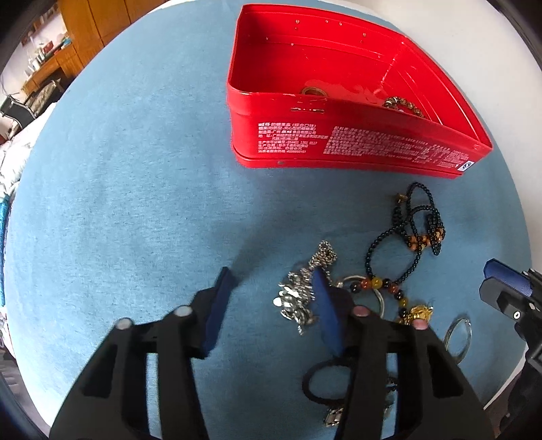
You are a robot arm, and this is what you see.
What is the depth value of the point at (346, 68)?
(A) 373 mm
(B) 198 mm
(C) 105 mm
(D) 704 mm
(B)
What's the depth of the point at (189, 115) in this frame?
(A) 571 mm
(B) 314 mm
(C) 173 mm
(C)
what depth is the point at (141, 231) at
(A) 282 mm
(B) 143 mm
(B)
How much distance separates the camera from the point at (169, 77)?
(A) 112 mm
(B) 189 mm
(B)
depth from camera for the point at (100, 246)
(A) 136 mm
(B) 44 mm
(C) 77 mm
(A)
Tell me the distance between the camera and the point at (379, 116).
(A) 182 mm
(B) 106 mm
(B)
does the point at (374, 126) sit further than 72 mm away from the lens
(A) Yes
(B) No
(A)
